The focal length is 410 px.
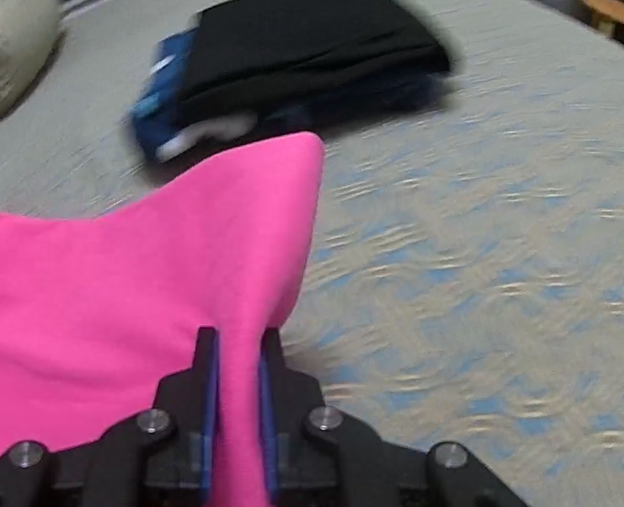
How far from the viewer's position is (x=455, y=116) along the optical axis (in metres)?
0.38

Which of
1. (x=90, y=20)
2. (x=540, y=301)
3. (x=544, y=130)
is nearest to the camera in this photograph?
(x=540, y=301)

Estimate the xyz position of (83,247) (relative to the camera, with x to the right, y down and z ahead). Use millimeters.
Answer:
(-108, -2, 175)

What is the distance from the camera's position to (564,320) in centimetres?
22.9

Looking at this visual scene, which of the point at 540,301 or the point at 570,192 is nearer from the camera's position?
the point at 540,301

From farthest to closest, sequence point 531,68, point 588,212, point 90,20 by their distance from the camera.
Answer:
point 90,20 > point 531,68 > point 588,212

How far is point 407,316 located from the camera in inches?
9.84

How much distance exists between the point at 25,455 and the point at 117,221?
0.442ft

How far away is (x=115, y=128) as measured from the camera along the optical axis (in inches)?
17.94

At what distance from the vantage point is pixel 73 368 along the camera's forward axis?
0.439 ft

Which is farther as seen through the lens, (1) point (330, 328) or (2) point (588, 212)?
(2) point (588, 212)

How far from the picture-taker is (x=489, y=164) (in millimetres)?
328

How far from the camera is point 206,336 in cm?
10.8

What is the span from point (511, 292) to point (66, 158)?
49.3 centimetres

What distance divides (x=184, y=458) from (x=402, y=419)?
0.547 feet

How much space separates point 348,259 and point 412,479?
0.720 ft

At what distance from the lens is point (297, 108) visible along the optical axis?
1.166 ft

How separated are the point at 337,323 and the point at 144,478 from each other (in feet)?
0.65

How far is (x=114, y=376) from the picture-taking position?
13.2cm

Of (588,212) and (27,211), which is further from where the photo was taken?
(27,211)

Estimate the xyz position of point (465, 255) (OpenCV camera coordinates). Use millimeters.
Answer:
(108, 2, 274)

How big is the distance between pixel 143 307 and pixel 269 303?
4.9 centimetres

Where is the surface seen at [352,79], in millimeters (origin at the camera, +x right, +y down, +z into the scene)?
(40, -150, 337)
